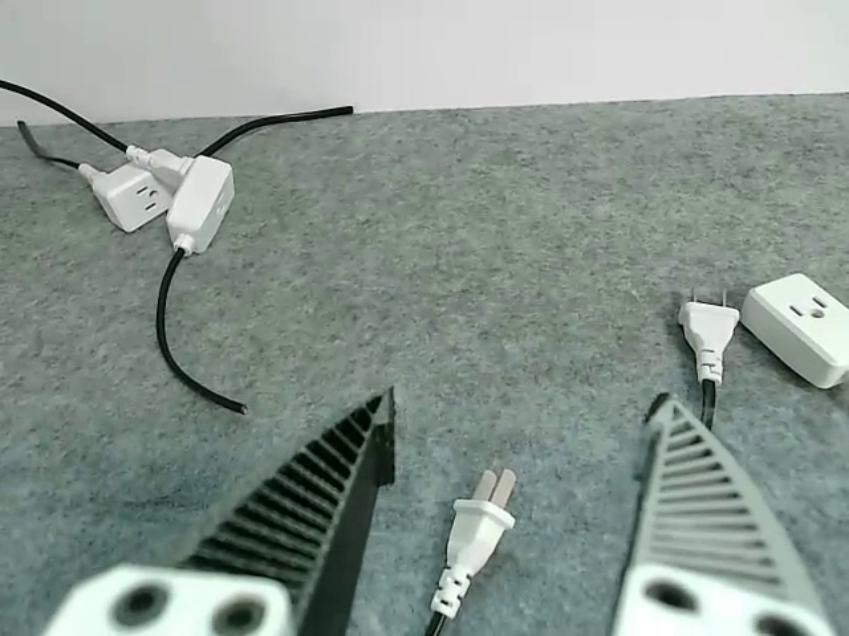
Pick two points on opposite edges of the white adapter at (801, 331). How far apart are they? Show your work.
Actual size ≈ 3.5 cm
Endpoints: (780, 357), (832, 295)
Size in the image = √((832 − 780)² + (357 − 295)²) = 81 px
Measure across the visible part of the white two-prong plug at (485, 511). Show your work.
Actual size ≈ 4.5 cm
Endpoints: (439, 583), (511, 471)
Size in the image = √((511 − 439)² + (583 − 471)²) = 133 px
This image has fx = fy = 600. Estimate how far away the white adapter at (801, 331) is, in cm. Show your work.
Distance = focal length × actual size / size in the image = 600 × 3.5 / 81 = 25.9 cm
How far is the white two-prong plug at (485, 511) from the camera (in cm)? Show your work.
Distance = focal length × actual size / size in the image = 600 × 4.5 / 133 = 20.3 cm
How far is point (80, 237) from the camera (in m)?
0.351
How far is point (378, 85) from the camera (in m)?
0.409
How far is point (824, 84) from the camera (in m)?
0.393
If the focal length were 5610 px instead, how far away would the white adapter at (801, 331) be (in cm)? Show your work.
Distance = focal length × actual size / size in the image = 5610 × 3.5 / 81 = 242.4 cm
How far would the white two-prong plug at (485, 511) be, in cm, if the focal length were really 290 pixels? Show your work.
Distance = focal length × actual size / size in the image = 290 × 4.5 / 133 = 9.8 cm
